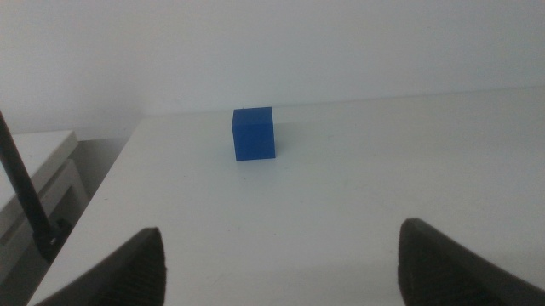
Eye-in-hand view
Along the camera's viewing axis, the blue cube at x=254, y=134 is 47.2 centimetres out.
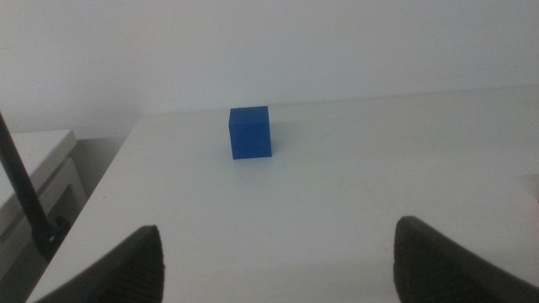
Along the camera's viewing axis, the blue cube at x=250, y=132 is 47.2 centimetres out.
